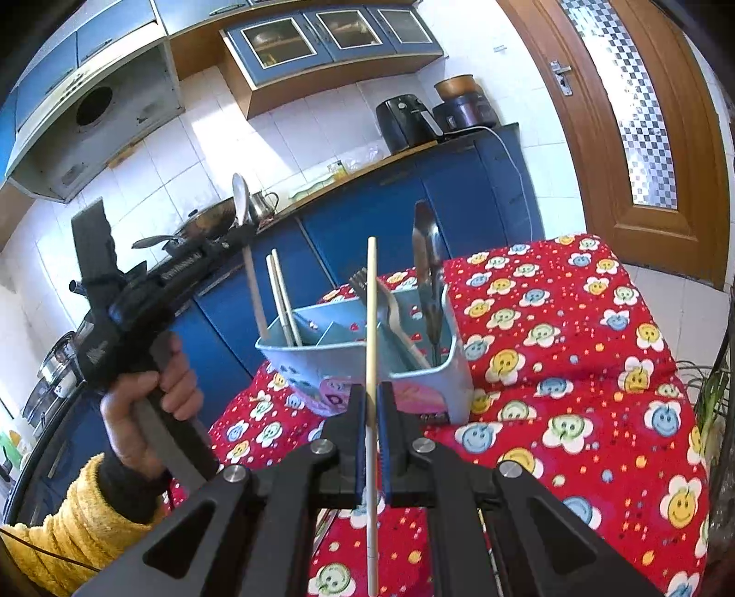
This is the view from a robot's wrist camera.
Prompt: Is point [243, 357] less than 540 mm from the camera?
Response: no

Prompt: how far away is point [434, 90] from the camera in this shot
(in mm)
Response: around 1370 mm

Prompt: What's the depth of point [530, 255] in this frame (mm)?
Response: around 387 mm

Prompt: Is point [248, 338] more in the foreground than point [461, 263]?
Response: no

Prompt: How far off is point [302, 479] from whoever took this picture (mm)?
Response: around 60 mm

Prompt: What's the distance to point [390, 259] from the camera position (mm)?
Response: around 961 mm

